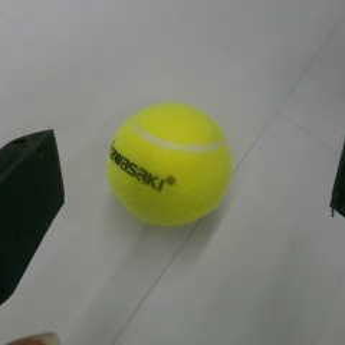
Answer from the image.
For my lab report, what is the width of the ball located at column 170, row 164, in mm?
63 millimetres
